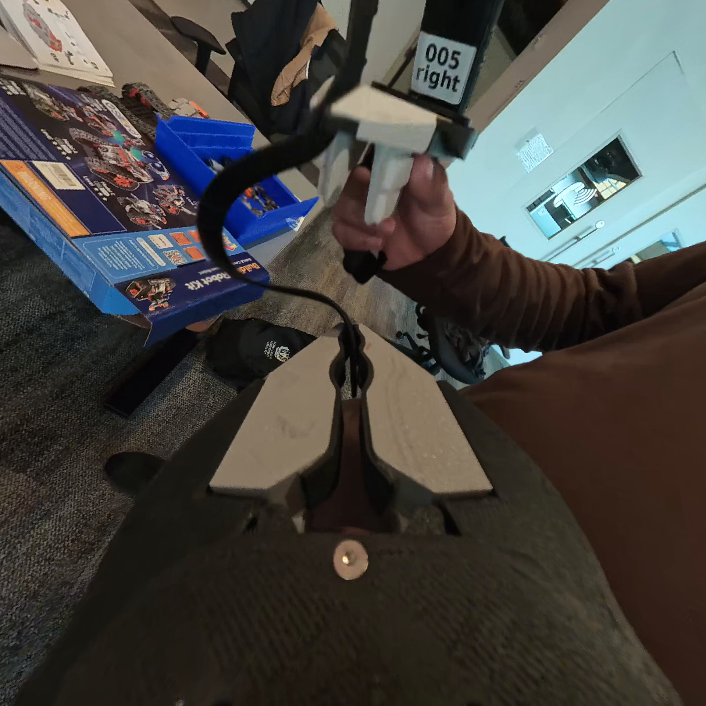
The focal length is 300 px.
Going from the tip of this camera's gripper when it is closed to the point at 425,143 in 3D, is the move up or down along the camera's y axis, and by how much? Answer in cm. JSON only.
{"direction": "up", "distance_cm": 8.8}

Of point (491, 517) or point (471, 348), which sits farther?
point (471, 348)

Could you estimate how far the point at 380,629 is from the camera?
0.139ft

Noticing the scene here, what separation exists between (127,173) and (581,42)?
3.35 meters

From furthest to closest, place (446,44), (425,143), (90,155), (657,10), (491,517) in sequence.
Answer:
(657,10) > (90,155) > (446,44) > (425,143) > (491,517)

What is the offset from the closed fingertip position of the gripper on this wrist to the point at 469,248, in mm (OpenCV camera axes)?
(111, -85, 130)

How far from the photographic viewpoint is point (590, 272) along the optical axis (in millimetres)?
339

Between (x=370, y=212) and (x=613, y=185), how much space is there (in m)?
3.70

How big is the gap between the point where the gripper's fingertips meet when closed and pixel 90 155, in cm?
50.0

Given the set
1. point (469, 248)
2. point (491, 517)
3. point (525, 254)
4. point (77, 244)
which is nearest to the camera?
point (491, 517)

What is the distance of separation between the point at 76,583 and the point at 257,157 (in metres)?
1.07

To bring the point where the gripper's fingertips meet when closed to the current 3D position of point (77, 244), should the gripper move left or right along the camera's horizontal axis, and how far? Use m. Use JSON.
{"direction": "left", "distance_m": 0.308}

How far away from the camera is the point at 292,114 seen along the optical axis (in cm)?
134.6

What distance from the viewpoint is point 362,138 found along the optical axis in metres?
0.12

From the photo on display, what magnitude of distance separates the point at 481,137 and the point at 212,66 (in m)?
2.43

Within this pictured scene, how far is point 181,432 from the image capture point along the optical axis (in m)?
1.01

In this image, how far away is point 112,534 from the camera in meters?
0.79

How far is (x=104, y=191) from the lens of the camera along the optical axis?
38.8 cm

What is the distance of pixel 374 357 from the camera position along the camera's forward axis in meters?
0.11

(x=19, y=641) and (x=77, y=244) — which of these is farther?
(x=19, y=641)

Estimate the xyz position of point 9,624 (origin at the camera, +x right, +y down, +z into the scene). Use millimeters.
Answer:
(-722, 571, 623)

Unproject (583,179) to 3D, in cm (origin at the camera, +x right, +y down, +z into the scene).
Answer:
(208.9, -156.9, 268.1)

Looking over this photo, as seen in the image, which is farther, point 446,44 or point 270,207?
point 270,207

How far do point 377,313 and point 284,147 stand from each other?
2.28 metres

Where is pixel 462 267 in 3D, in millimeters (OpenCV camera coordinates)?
(106, -83, 287)

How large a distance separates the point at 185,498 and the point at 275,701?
3.9 centimetres

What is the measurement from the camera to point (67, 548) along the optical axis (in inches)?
28.53
